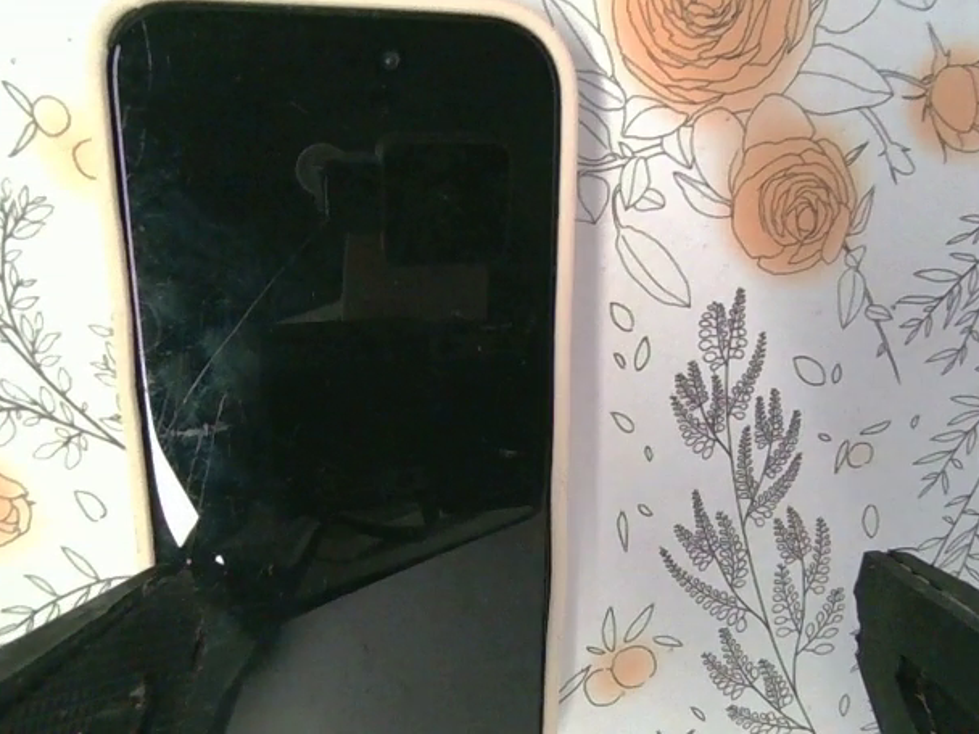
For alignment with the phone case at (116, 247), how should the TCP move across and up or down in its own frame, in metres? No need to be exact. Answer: 0.07 left, then 0.04 up
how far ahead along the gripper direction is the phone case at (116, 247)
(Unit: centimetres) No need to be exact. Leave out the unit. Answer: 4
